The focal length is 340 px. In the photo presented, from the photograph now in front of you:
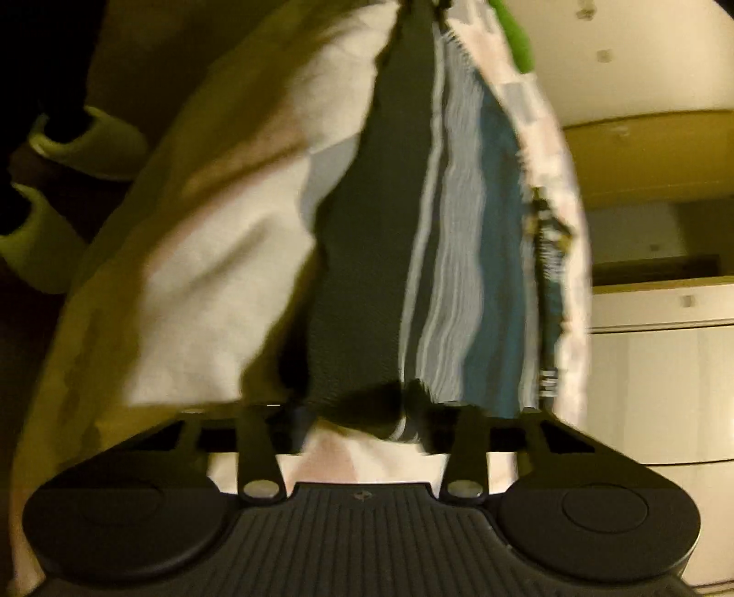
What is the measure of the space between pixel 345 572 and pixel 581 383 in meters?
1.215

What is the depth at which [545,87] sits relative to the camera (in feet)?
5.324

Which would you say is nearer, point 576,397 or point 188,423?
point 188,423

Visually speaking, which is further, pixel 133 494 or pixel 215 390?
pixel 215 390

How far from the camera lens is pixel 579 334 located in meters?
0.930

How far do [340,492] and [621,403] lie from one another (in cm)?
229.9

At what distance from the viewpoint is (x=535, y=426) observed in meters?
0.081

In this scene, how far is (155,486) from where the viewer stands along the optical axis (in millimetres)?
51

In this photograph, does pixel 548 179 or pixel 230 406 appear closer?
pixel 230 406

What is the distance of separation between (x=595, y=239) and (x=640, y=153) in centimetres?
167.8

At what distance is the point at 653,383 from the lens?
1535mm

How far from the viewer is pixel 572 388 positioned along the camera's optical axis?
0.807m

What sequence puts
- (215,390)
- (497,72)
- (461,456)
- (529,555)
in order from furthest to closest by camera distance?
(497,72)
(215,390)
(461,456)
(529,555)

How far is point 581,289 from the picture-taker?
1.046 m

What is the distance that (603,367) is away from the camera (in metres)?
1.809

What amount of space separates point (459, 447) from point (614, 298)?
8.204 ft

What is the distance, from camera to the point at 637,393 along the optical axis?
5.204 ft

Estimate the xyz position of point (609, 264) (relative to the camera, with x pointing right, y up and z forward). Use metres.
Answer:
(2.622, 0.502, 2.995)

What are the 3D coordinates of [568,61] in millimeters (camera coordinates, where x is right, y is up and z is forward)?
(1213, 1488, 1373)

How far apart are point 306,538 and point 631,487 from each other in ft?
0.206

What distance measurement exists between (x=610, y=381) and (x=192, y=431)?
7.654ft

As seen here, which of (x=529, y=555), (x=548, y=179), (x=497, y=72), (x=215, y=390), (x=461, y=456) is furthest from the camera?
(x=548, y=179)

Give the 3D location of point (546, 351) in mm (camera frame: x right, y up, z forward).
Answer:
(260, -57, 444)
